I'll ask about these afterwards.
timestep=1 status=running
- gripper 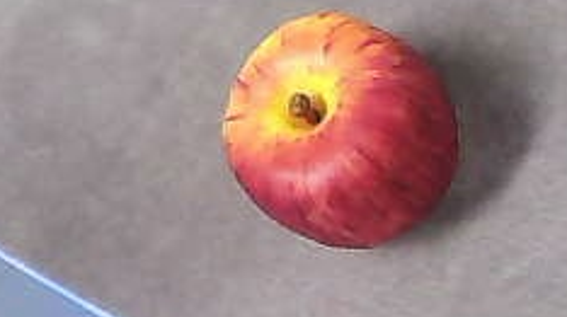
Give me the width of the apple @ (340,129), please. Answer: 7.4 centimetres
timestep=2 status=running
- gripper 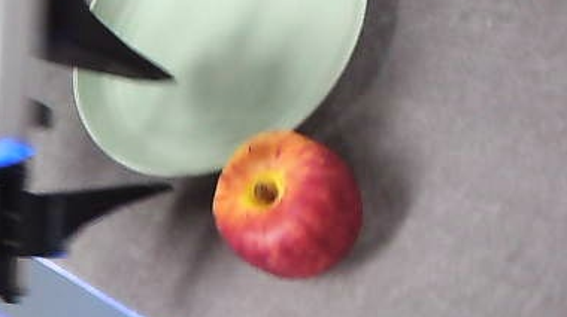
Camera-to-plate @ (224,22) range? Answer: 44.2 centimetres
